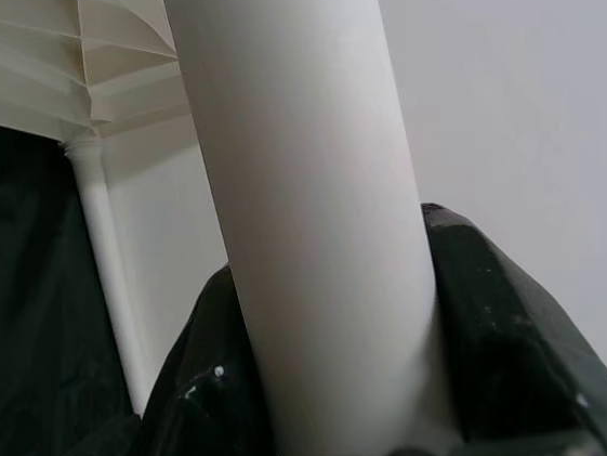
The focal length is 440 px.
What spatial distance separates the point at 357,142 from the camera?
0.201 feet

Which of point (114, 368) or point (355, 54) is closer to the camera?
point (355, 54)

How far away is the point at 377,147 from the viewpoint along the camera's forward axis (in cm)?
6.3

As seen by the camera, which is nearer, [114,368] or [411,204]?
[411,204]

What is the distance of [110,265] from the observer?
584mm

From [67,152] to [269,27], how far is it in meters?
0.596

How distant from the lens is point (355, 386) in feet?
0.207

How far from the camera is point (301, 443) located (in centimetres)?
6.6

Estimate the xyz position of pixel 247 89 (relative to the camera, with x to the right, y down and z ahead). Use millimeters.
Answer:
(-8, -19, 60)

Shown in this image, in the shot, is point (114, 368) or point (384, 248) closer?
point (384, 248)

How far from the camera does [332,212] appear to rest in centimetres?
6.0

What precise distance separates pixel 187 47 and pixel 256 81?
0.043 ft

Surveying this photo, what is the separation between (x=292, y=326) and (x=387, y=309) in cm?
1.4

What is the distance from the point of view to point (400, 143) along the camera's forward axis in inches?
2.63

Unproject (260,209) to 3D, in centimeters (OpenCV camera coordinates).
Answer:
(-0.6, -0.3, 6.2)

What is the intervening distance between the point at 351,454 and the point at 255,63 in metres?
0.056

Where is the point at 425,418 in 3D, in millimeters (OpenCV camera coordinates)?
(18, 28, 65)

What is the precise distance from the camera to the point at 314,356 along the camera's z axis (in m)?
0.063

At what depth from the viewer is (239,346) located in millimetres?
65
